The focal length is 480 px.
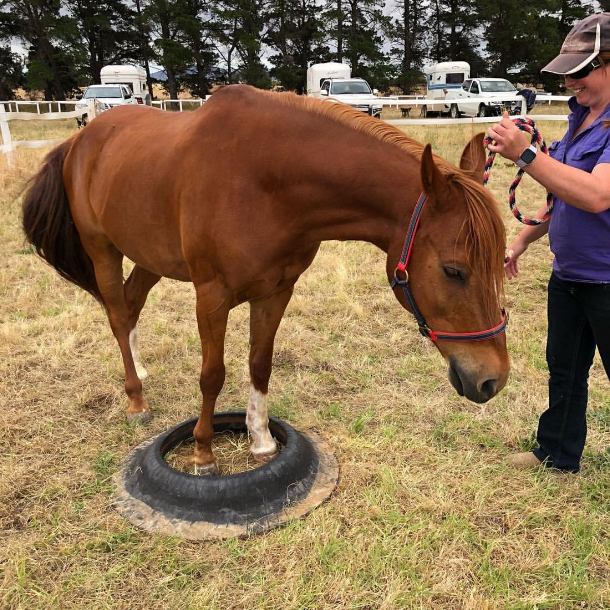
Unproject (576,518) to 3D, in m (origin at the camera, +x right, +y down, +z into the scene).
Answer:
(1.29, 1.02, 2.30)

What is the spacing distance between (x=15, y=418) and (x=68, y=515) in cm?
106

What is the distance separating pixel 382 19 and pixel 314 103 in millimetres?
40231

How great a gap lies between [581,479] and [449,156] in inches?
359

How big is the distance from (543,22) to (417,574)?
38484 mm

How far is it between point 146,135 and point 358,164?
4.79 ft

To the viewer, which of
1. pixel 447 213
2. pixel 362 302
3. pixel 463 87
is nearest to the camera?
pixel 447 213

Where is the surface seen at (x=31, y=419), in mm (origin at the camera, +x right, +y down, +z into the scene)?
(-1761, 734, 3115)

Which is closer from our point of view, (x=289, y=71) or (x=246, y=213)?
(x=246, y=213)

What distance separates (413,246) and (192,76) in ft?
124

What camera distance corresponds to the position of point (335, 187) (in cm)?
208

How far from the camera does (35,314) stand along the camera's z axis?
4.60 metres

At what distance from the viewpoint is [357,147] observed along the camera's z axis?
2051 millimetres

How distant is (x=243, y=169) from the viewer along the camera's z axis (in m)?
2.20

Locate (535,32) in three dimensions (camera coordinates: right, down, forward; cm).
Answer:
(1507, -1782, 3166)

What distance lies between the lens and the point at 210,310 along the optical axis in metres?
2.37

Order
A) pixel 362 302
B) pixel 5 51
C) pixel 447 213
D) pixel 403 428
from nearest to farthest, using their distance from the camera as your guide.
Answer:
pixel 447 213, pixel 403 428, pixel 362 302, pixel 5 51

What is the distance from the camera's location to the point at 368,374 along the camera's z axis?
12.1 ft

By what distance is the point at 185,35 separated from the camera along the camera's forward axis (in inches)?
1303

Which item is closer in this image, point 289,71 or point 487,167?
point 487,167

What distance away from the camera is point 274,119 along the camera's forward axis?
220 centimetres

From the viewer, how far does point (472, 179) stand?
191 centimetres

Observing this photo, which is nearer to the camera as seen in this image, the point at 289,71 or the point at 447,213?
the point at 447,213
